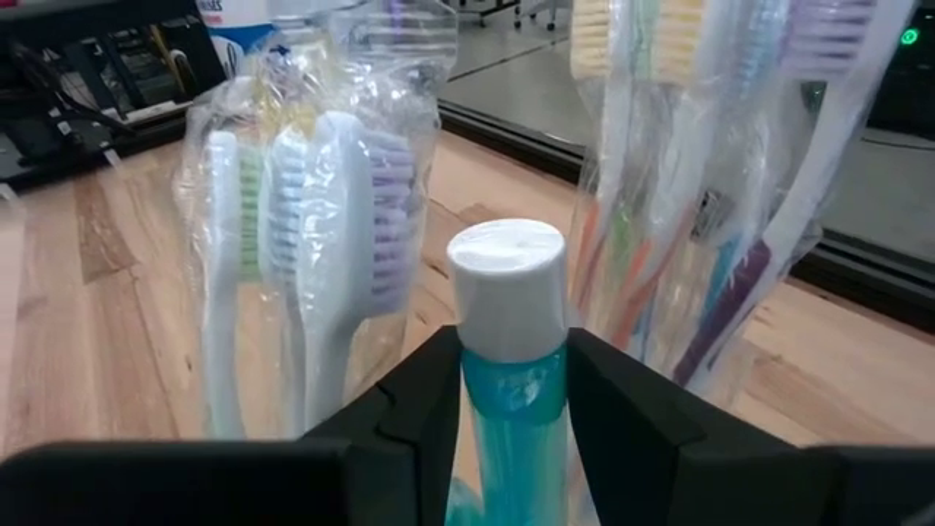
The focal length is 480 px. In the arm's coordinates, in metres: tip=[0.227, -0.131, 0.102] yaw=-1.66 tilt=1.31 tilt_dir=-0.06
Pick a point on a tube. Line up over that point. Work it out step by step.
Tube: at (509, 364)
Spot straight below the gripper: (513, 345)
Offset right in the picture ~ -0.001 m
Offset up in the picture ~ -0.014 m
Picture right, in the arm's axes = (cos(yaw), sin(yaw)) = (cos(-1.66), sin(-1.66)) = (-0.089, -0.996)
Picture up, in the arm's axes = (-sin(yaw), cos(yaw)) = (0.996, -0.089)
Move = offset right * picture right + offset up * picture up = -0.001 * (-0.089, -0.996) + (-0.014) * (0.996, -0.089) = (-0.014, 0.002) m
New position = tip + move = (0.227, -0.131) + (-0.014, 0.002) = (0.213, -0.129) m
Distance to move = sqrt((-0.014)**2 + 0.002**2) = 0.014 m
Lined up before the move (within 0.02 m)? 0.014 < 0.02, so yes
